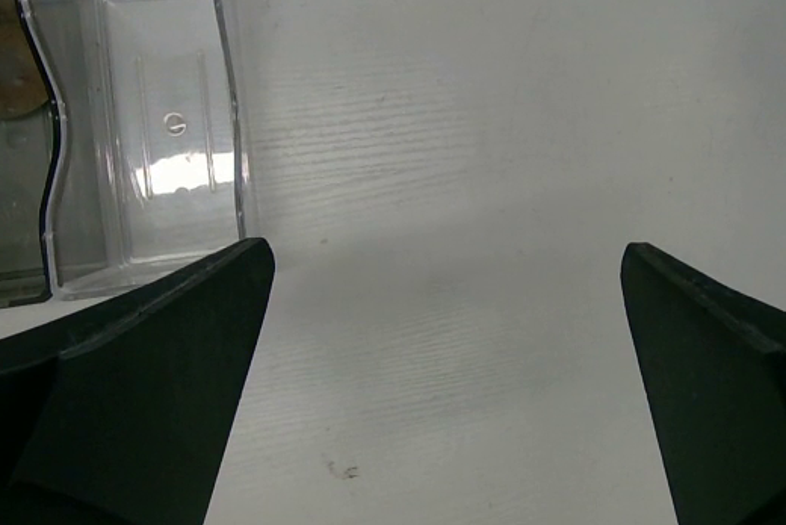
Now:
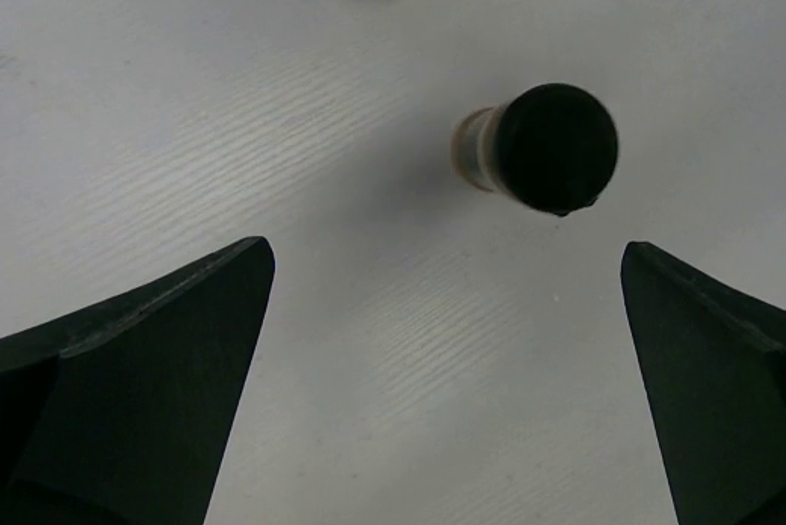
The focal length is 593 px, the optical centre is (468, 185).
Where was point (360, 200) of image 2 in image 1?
[769, 100]
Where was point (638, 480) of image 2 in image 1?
out of view
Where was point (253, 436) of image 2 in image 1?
[648, 232]
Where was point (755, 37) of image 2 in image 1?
out of view
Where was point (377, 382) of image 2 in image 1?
[738, 230]
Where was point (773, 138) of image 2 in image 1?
out of view
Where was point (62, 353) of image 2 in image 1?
on the gripper
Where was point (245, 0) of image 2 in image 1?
out of view
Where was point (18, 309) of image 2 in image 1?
[544, 77]
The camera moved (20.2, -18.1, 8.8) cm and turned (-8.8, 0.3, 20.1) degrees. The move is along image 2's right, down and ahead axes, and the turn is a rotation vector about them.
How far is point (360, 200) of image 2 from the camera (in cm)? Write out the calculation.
Match in image 1: (769, 100)
Lens distortion: small
With the camera's turn undone = (769, 100) rotated by (8.8, -0.3, -20.1) degrees = (714, -98)
Parallax in x = 714 - 360 = 354 px
Pixels from centre = 714 - 468 = 246 px
Depth = (focal length × move right - pixels from centre × move ahead) / parallax = (593 × 20.2 - 246 × 8.8) / 354 = (11978.6 - 2164.8) / 354 = 9813.8 / 354 = 27.7 cm
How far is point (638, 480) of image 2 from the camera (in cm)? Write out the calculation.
Match in image 1: out of view, so can't triangulate
Depth ≈ 30.8 cm
